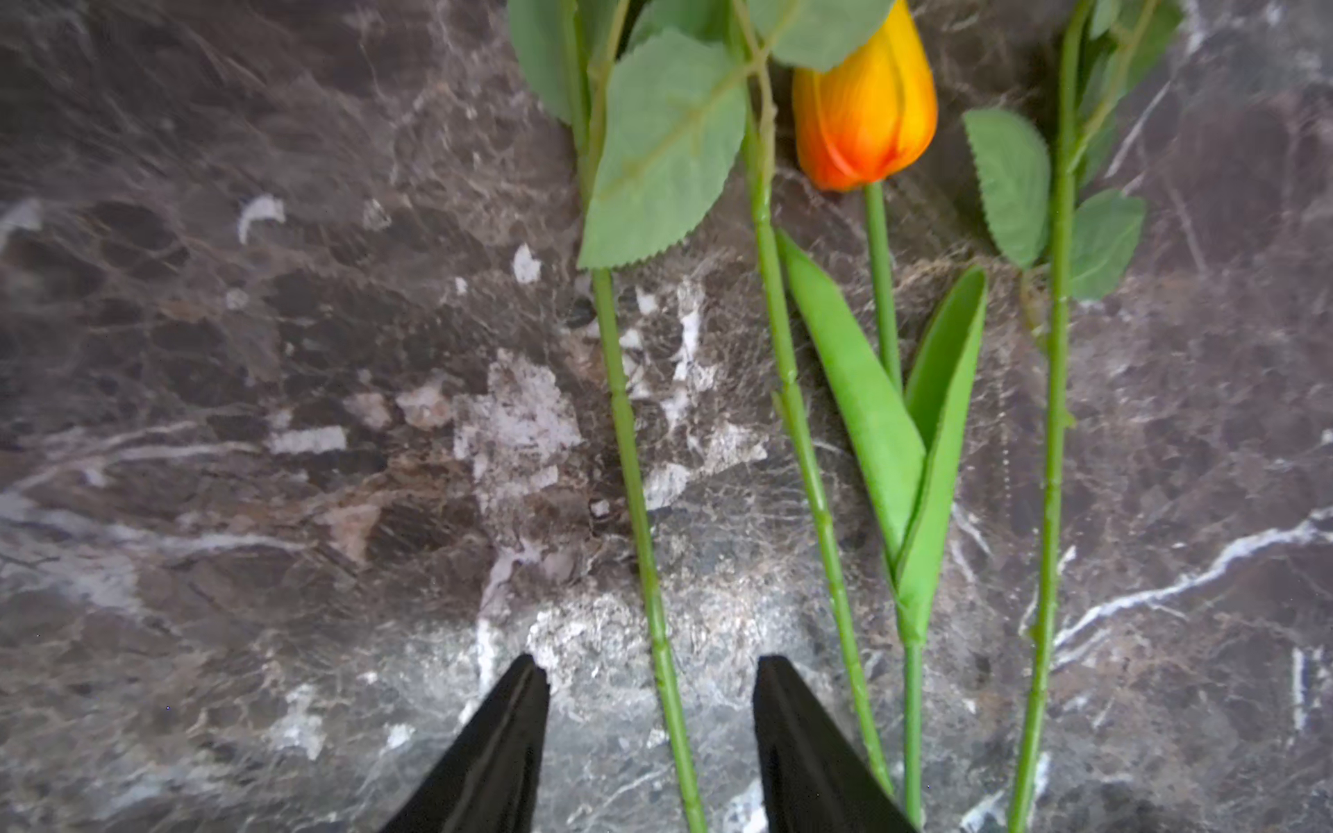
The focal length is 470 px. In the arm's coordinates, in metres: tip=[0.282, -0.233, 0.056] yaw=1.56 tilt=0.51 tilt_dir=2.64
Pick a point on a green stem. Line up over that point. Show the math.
Green stem: pixel (628, 447)
Going straight down, the gripper lands at: (613, 594)
Gap right in the image ≈ 0.002 m
Gap up in the image ≈ 0.042 m
Image right, in the arm's axes = (cos(yaw), sin(yaw)) = (cos(1.56), sin(1.56)) = (0.011, 1.000)
Image up, in the arm's axes = (-sin(yaw), cos(yaw)) = (-1.000, 0.011)
Move = gap right × image right + gap up × image up = 0.002 × (0.011, 1.000) + 0.042 × (-1.000, 0.011) = (-0.042, 0.002) m
Goal = tip + move = (0.282, -0.233) + (-0.042, 0.002) = (0.240, -0.231) m
Length of the move = √((-0.042)² + 0.002²) = 0.042 m
Lined up before moving (within 0.02 m)? 0.042 ≥ 0.02, so no
